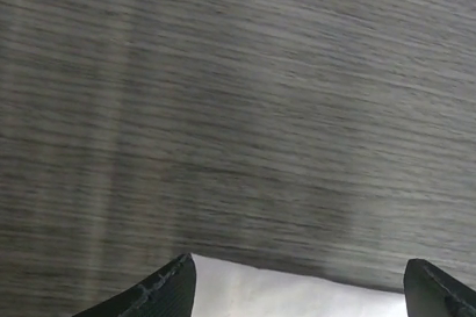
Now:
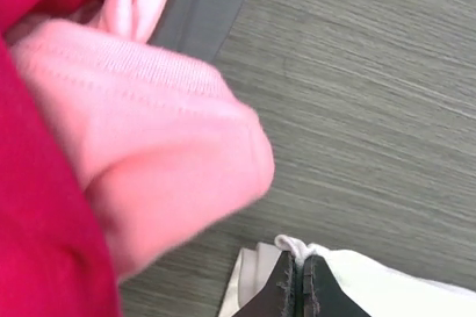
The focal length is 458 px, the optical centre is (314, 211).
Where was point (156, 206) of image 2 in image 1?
out of view
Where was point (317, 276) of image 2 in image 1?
on the gripper
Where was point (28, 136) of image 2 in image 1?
out of view
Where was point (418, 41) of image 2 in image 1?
[362, 173]
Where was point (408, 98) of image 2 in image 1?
[343, 269]
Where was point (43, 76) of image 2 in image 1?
out of view
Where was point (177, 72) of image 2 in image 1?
out of view
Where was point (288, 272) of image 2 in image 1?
on the gripper
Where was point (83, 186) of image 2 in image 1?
out of view
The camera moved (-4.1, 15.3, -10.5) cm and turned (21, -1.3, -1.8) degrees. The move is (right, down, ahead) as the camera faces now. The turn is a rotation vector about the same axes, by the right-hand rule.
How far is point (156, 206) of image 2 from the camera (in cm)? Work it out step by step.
Same point in image 1: out of view, so can't triangulate
Depth ≈ 12.4 cm
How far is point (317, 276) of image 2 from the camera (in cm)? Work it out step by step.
Same point in image 1: it moves with the camera, so can't triangulate
Depth ≈ 12.1 cm
